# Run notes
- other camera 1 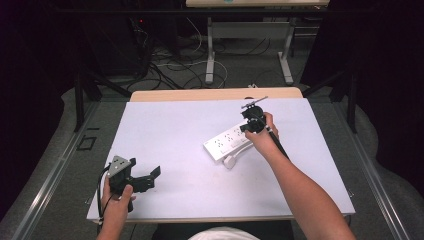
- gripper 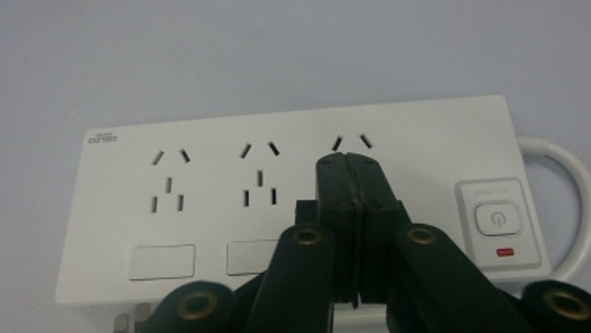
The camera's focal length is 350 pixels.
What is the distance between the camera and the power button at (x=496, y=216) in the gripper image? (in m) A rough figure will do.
Depth: 0.14 metres.
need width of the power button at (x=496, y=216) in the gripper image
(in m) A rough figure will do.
Best guess: 0.02 metres.
